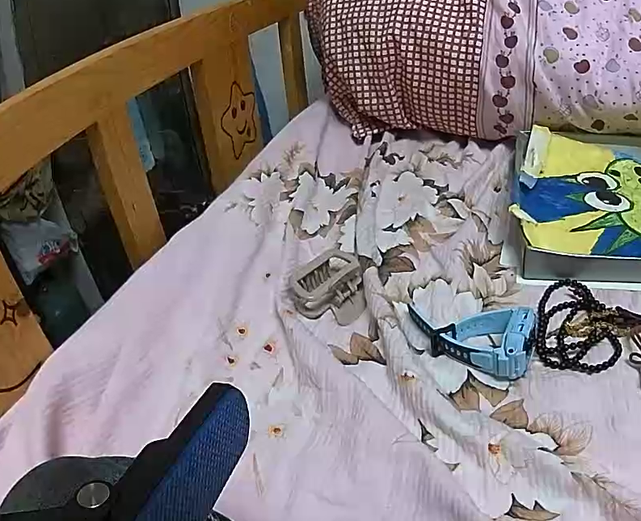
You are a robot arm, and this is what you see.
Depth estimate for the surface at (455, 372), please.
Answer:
From the lens, the surface at (455, 372) is about 35.1 centimetres away.
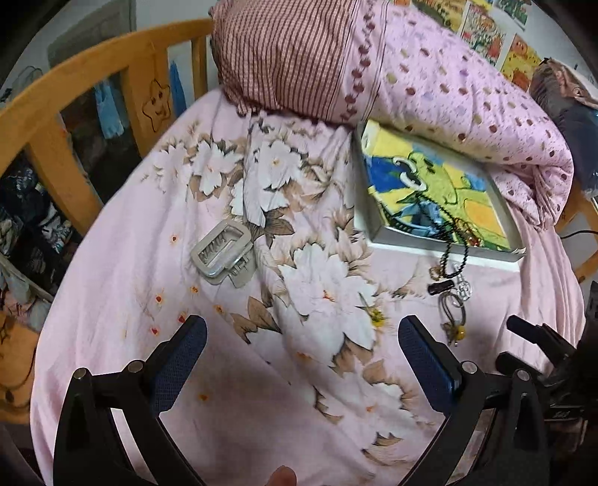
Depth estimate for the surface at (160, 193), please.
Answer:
From the lens, the surface at (160, 193) is about 23.4 centimetres away.
